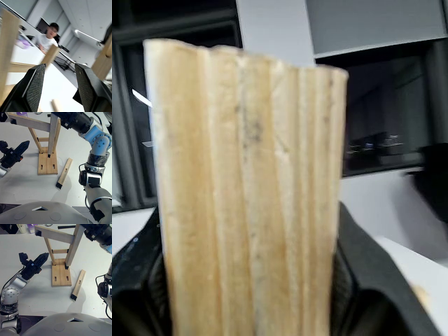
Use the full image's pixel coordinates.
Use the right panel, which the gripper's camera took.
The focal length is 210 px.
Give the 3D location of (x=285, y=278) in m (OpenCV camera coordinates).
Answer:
(0.002, 0.032, 0.060)

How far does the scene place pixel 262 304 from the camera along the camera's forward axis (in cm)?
5.9

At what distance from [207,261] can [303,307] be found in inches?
1.26

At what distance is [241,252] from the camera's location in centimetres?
5.8

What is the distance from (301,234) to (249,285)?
0.068 ft

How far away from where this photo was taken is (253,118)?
0.059 meters

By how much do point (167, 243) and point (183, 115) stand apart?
35 millimetres

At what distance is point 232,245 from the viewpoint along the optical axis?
57 millimetres

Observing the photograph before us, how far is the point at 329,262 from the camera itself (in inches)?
2.50

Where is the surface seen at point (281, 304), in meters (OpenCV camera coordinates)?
(0.001, 0.040, 0.061)

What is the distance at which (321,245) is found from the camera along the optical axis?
6.3 centimetres

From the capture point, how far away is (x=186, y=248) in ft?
0.179

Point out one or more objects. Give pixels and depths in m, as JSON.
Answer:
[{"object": "thicker leg", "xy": [249, 175], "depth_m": 0.059}]

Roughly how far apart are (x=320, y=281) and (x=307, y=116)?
0.048m

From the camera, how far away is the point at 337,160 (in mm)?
65
